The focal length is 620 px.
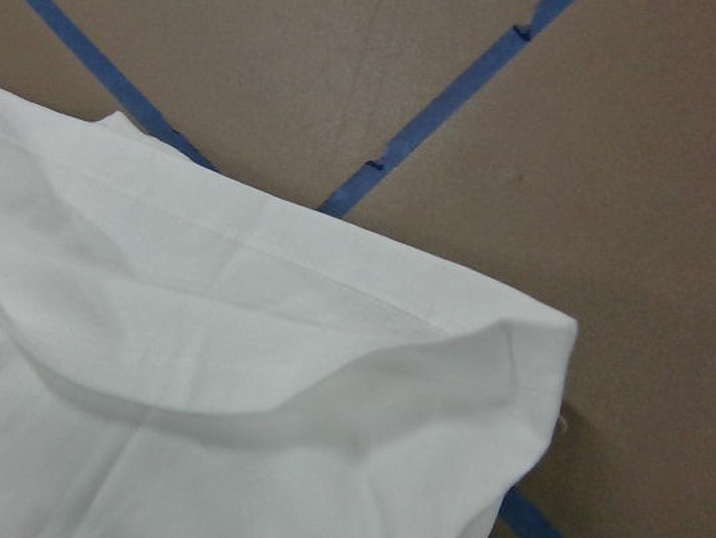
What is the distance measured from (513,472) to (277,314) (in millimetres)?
94

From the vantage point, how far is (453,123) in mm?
232

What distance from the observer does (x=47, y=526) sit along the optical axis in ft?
0.69

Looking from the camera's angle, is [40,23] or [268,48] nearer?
[268,48]

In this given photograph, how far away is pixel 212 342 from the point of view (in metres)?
0.22

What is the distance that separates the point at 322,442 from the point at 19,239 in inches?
6.36

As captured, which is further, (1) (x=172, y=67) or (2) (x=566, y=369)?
(1) (x=172, y=67)

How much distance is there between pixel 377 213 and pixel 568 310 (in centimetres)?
7.5

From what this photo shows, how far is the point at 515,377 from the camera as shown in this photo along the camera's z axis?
0.611 ft

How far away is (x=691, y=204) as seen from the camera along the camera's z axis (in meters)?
0.20

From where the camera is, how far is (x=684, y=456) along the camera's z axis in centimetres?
17.8

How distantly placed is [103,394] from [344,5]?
185 millimetres

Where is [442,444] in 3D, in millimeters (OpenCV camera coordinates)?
(25, 53, 185)

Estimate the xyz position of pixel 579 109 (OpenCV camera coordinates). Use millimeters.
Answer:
(79, -57, 222)

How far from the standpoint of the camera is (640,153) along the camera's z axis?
0.692ft

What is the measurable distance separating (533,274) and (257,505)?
11.7 cm

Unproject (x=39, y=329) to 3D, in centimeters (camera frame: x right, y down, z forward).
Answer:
(-12.5, 2.4, 23.7)

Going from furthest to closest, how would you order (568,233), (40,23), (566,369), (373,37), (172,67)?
(40,23) > (172,67) > (373,37) > (568,233) > (566,369)

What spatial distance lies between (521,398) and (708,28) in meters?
0.15

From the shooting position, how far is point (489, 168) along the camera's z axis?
22.2 centimetres

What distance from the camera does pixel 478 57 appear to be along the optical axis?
0.24 meters

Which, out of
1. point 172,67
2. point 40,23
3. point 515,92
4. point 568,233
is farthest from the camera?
point 40,23

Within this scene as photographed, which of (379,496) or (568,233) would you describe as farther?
(568,233)
